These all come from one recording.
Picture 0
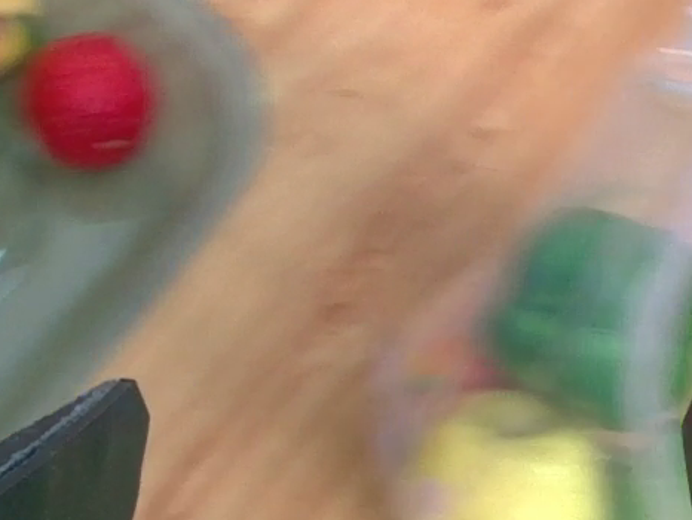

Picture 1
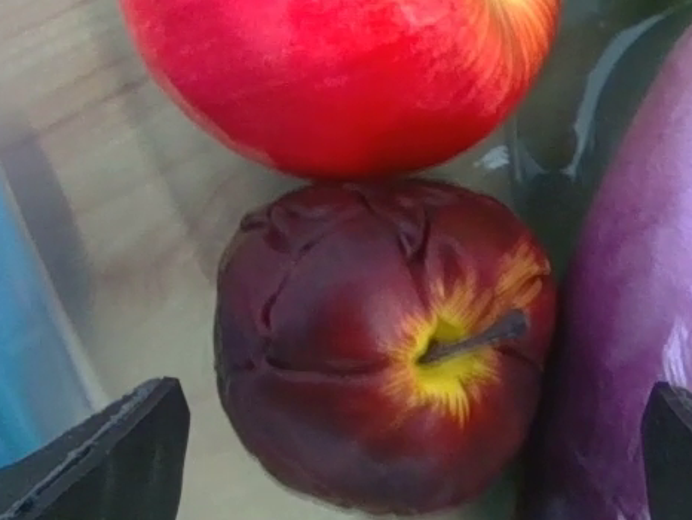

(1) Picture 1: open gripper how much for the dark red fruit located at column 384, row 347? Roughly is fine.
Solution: Around 59 millimeters
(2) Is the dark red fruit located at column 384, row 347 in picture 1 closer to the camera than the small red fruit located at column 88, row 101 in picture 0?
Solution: Yep
